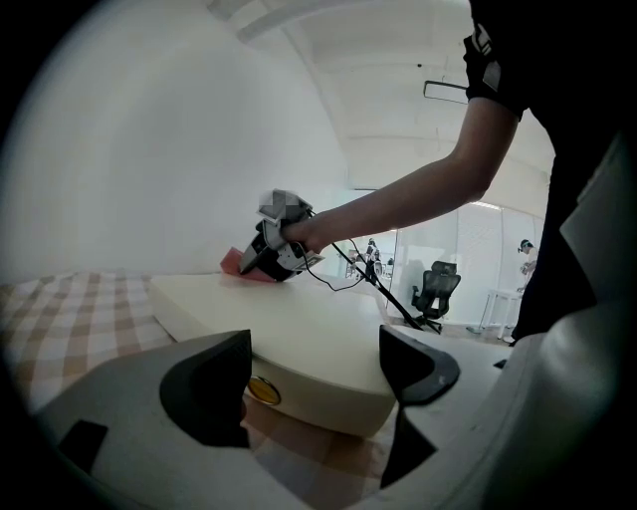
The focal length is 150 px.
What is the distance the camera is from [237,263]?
308mm

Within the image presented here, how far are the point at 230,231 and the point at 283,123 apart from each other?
736mm

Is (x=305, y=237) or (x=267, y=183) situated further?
(x=267, y=183)

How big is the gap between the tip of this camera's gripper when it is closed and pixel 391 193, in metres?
0.198

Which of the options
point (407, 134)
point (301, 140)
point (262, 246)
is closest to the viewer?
point (262, 246)

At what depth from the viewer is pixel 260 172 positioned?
2.199ft

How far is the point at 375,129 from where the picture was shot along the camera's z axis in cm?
168.7

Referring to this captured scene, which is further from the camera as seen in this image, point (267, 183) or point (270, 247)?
point (267, 183)

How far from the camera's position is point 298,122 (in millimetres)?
848

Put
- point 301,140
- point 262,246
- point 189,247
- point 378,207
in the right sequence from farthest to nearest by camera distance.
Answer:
point 301,140
point 189,247
point 262,246
point 378,207

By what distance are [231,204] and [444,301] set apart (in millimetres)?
2772

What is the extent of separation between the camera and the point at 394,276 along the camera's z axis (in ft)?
8.818

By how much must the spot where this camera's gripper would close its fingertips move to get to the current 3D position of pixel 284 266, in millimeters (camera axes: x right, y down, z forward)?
(-69, -34, 154)

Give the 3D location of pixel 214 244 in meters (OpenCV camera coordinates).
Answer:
(-0.407, -0.043, 0.523)

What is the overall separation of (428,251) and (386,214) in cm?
302.5

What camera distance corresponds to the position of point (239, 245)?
25.07 inches

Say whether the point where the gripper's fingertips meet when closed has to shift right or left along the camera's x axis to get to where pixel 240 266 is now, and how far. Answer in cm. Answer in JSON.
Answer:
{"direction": "left", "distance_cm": 17.6}

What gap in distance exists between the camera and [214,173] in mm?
462

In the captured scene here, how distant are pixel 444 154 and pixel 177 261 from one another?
312.7 centimetres

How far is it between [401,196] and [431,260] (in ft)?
9.948

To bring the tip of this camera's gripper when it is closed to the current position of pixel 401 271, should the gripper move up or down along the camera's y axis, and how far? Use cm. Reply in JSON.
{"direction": "down", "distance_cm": 25.3}

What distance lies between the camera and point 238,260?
1.009 ft

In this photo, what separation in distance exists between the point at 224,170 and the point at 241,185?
0.338 feet

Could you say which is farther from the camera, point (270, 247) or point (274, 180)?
point (274, 180)

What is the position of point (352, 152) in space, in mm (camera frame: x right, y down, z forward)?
(523, -1551, 1983)

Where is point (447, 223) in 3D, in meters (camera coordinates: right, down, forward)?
(2.522, -0.623, 2.372)

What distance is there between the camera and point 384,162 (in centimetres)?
199.1
